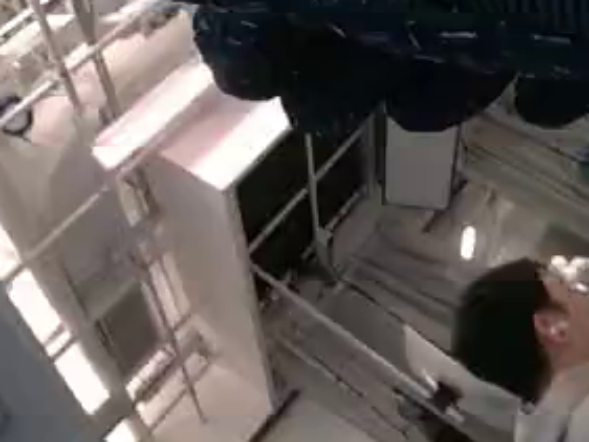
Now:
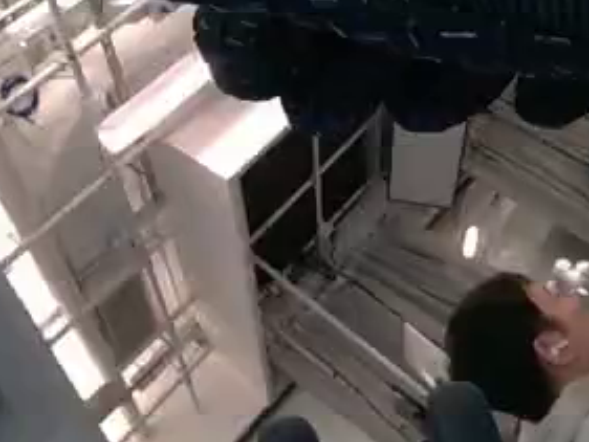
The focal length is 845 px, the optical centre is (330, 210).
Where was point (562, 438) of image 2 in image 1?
[555, 426]
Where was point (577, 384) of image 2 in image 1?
[570, 372]
